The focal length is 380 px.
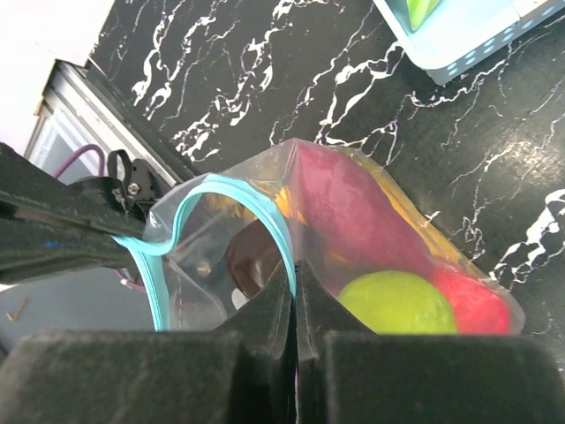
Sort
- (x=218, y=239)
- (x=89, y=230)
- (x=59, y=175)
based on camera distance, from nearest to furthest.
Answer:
(x=89, y=230) < (x=218, y=239) < (x=59, y=175)

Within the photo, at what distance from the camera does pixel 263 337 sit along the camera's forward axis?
0.250 ft

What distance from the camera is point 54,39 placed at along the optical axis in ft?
1.824

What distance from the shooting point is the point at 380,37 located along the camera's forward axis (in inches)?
13.92

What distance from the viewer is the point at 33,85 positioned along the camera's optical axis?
22.96 inches

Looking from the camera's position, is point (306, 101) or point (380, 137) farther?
point (306, 101)

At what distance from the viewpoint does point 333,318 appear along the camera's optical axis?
88mm

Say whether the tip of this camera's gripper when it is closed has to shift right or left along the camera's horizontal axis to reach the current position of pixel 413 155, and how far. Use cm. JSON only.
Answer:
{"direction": "right", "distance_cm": 11.4}

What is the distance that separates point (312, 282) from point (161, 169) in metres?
0.416

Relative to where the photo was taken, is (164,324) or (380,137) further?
(380,137)

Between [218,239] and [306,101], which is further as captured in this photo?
[306,101]

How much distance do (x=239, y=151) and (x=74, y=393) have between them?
0.410m

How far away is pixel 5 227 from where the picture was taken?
137 millimetres

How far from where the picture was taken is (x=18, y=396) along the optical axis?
0.032 metres

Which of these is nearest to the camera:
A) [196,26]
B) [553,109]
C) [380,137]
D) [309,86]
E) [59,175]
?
[553,109]

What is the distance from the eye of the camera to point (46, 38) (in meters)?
0.550

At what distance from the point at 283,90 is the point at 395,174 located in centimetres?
14.9

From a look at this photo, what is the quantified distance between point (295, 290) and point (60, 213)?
0.098m

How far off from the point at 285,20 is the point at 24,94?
42.7 cm

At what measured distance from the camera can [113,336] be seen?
0.035 m

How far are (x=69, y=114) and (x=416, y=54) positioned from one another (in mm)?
525

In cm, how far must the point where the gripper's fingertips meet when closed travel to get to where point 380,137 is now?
24.1

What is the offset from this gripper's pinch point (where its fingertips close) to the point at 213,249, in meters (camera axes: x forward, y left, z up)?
(0.034, 0.037, 0.003)

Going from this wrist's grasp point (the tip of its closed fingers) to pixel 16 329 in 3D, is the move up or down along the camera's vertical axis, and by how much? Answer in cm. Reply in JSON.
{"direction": "down", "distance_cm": 17.9}

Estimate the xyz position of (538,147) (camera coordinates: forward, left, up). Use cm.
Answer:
(29.3, -20.3, 5.1)

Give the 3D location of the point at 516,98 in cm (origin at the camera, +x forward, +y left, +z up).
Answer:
(30.0, -19.0, 9.2)

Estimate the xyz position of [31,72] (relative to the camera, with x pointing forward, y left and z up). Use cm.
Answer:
(56.8, 36.3, 20.1)
